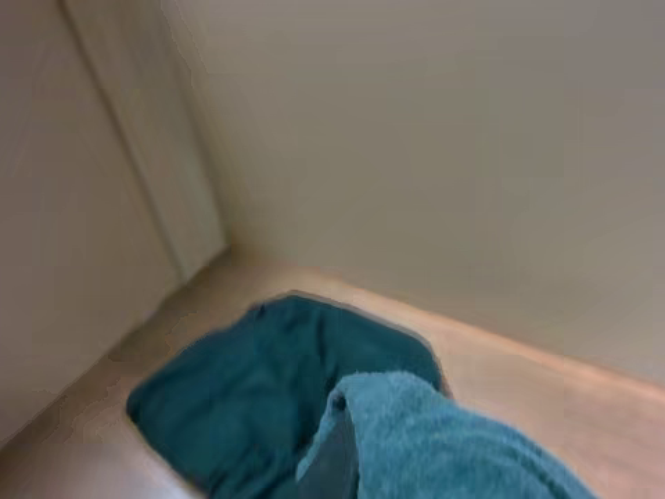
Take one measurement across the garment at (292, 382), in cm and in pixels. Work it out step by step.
True size ≈ 29.2 cm
Edges: (177, 471), (373, 322)
Apparent size = √((373 − 177)² + (471 − 322)²) = 246 px
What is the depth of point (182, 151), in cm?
70.6
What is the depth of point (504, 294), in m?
0.625
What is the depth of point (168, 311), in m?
0.747
